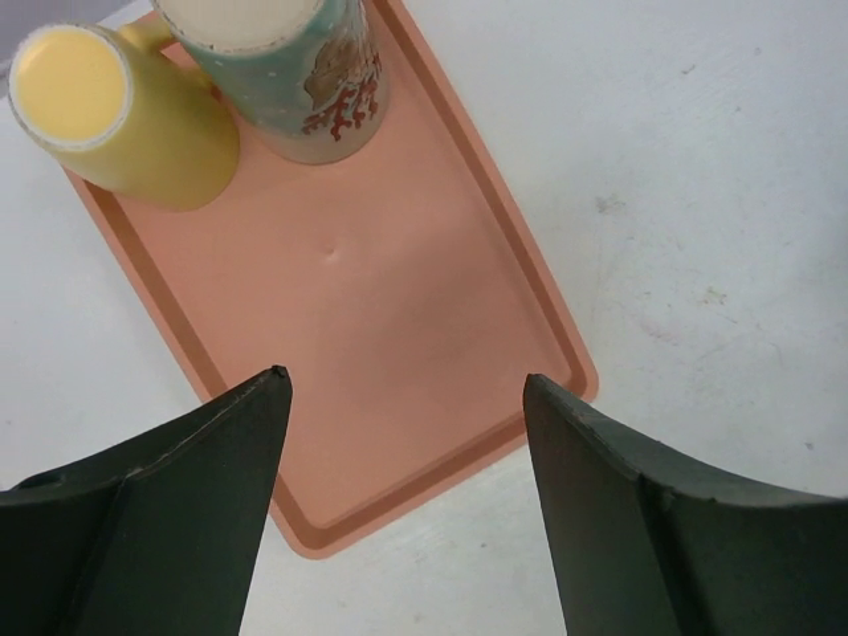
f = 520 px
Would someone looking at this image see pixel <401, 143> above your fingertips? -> Yes
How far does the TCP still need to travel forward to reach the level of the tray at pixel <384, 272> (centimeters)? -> Approximately 16.0cm
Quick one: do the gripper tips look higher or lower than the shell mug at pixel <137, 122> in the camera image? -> Lower
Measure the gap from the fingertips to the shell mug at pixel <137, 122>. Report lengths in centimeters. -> Approximately 18.6cm
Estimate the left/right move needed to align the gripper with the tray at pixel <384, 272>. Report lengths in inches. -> 0.8in left
